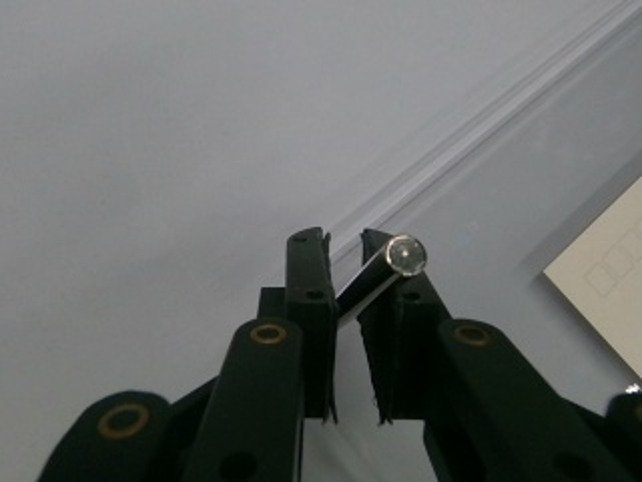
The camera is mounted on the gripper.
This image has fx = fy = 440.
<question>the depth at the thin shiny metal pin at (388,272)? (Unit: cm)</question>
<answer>8.2 cm</answer>
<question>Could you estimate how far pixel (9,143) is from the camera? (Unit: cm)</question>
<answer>13.1 cm</answer>
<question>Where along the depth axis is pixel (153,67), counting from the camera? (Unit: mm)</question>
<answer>151 mm</answer>
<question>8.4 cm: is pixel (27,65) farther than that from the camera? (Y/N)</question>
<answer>Y</answer>
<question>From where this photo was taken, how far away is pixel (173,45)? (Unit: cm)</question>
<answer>15.7 cm</answer>
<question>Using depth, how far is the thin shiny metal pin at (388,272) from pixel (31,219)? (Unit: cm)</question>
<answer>10.8 cm</answer>
